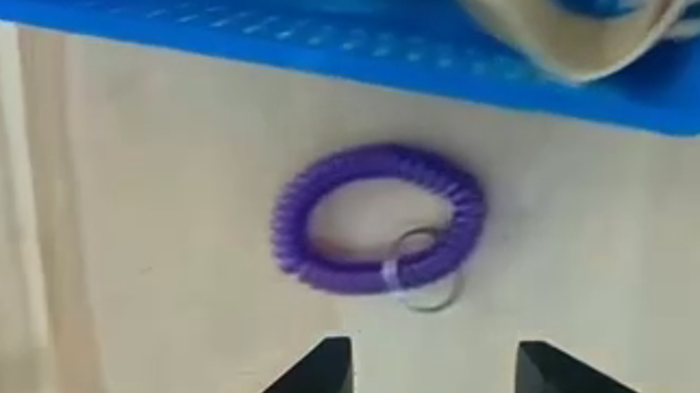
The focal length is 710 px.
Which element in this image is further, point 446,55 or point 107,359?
point 107,359

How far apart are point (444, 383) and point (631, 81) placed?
4.21 inches

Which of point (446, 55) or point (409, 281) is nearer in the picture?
point (446, 55)

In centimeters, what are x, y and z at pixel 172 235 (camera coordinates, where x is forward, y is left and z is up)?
(20.7, 5.2, -1.2)

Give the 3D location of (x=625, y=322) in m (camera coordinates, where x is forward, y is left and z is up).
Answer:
(0.203, -0.081, -0.037)

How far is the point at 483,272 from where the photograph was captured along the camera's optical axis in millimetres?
203

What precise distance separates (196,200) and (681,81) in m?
0.129

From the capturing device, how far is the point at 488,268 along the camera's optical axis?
7.97 inches

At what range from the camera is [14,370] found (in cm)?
21.8

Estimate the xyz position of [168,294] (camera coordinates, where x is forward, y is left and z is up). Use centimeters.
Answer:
(21.0, 5.4, -3.0)

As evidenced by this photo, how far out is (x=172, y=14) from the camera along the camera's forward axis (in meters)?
0.155

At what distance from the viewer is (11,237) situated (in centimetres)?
21.0

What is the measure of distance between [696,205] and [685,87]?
2.73 inches

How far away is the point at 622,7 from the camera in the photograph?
0.162m

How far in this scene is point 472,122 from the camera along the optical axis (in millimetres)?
195

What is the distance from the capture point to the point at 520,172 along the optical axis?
7.75 inches

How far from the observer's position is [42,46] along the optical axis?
7.86 inches

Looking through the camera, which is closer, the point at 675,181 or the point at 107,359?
the point at 675,181

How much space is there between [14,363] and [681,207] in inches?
8.09

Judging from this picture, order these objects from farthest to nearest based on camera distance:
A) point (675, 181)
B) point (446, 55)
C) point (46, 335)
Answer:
point (46, 335)
point (675, 181)
point (446, 55)

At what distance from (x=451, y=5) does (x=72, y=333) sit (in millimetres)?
147

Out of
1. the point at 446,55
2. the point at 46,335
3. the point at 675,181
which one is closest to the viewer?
the point at 446,55

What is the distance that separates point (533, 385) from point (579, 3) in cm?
12.0
